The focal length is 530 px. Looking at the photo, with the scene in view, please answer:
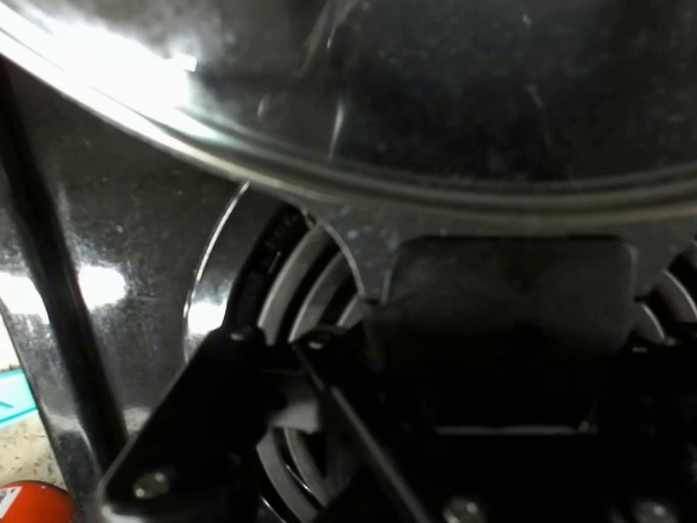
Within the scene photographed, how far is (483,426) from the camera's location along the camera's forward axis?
0.11 metres

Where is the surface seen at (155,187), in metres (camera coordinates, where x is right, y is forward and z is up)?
(-0.057, 0.156, 0.022)

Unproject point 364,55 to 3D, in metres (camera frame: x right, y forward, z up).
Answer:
(0.002, 0.076, 0.029)

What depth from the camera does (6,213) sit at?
15.0 centimetres

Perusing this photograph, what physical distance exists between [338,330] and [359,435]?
0.05 m

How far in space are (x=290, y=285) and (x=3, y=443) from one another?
18.3 cm

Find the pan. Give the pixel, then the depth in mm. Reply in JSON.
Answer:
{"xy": [449, 110], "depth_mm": 80}

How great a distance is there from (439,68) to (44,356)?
0.501 ft

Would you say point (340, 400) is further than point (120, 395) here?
No

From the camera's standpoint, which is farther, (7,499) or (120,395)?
(7,499)

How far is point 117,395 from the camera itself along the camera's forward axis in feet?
0.60

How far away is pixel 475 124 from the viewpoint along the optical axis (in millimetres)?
81

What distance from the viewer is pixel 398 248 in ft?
0.30

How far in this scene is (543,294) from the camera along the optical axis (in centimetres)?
9.6

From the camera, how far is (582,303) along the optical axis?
0.318 feet

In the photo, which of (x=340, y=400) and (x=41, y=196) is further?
(x=41, y=196)

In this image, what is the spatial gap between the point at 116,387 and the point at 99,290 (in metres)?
0.04

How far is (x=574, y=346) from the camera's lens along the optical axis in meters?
0.10
